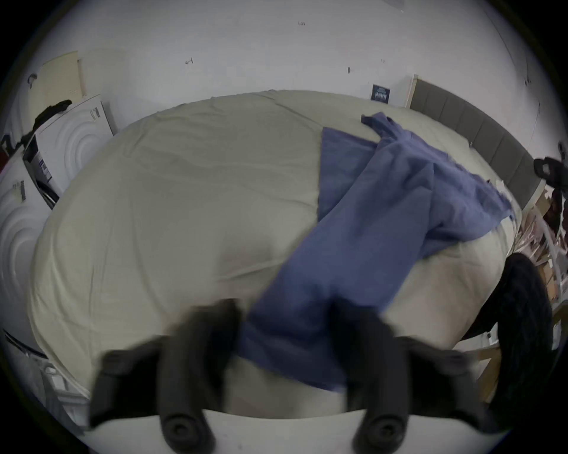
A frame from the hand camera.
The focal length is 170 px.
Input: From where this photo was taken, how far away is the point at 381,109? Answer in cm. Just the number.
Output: 57.2
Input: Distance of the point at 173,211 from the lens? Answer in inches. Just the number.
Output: 6.3
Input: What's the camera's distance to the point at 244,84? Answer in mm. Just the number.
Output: 730
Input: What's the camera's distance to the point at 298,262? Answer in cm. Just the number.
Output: 13.5
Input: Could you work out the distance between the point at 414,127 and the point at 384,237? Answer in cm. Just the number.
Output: 64.6
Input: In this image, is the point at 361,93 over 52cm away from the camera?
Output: yes
